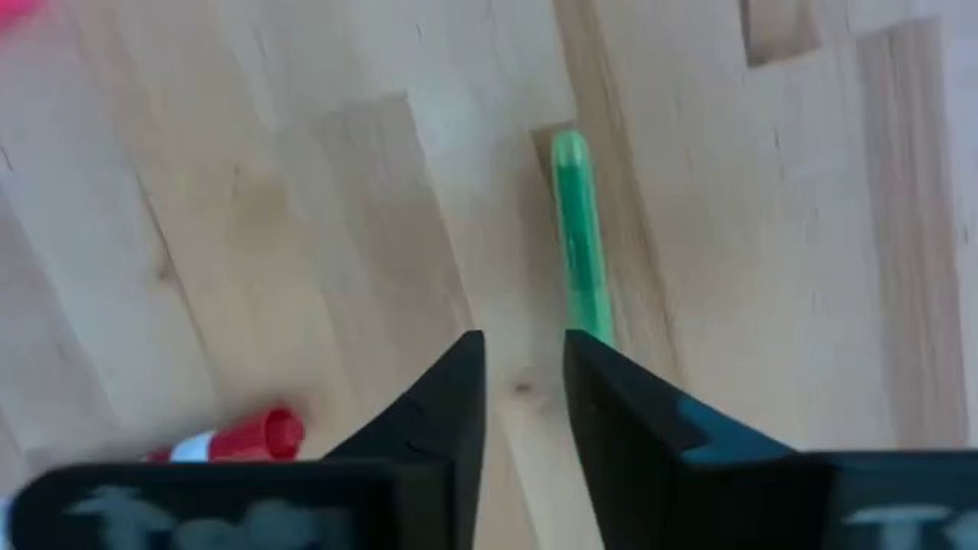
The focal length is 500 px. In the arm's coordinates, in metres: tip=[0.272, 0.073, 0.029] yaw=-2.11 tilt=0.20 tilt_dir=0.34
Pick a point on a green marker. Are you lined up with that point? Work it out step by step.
Green marker: at (589, 300)
Spot straight below the gripper: (542, 301)
Error right in the image ≈ 0.013 m
Error up in the image ≈ 0.002 m
Image right, in the arm's axes = (cos(yaw), sin(yaw)) = (cos(-2.11), sin(-2.11)) = (-0.513, -0.858)
Image up, in the arm's axes = (-sin(yaw), cos(yaw)) = (0.858, -0.513)
Move = error right × image right + error up × image up = 0.013 × (-0.513, -0.858) + 0.002 × (0.858, -0.513) = (-0.005, -0.012) m
Target = tip + move = (0.272, 0.073) + (-0.005, -0.012) = (0.267, 0.061) m
Length of the move = √((-0.005)² + (-0.012)²) = 0.013 m
Lined up (within 0.02 m)? 0.013 < 0.02, so yes
